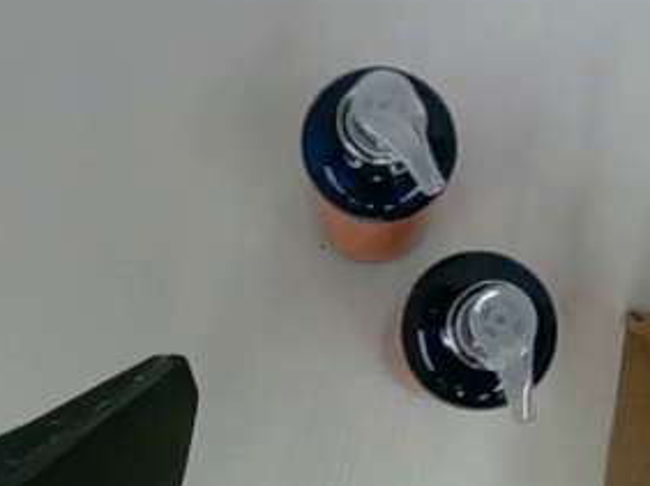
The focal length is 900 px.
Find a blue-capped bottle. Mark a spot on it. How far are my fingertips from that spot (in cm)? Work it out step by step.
Where the fingertips would meet: pixel (446, 377), depth ~ 14.9 cm
Blue-capped bottle: pixel (379, 146), depth ~ 28.0 cm
Ahead = object depth - fingertip depth = 28.0 - 14.9 = 13.1 cm
Right of the fingertips ~ -2.0 cm
Down from the fingertips ~ -5.5 cm
Distance = sqrt(ahead**2 + right**2 + down**2) = sqrt(13.1**2 + (-2.0)**2 + (-5.5)**2) = 14.3 cm
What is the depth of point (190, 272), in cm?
43.6
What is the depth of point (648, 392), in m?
0.417
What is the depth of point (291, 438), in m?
0.431
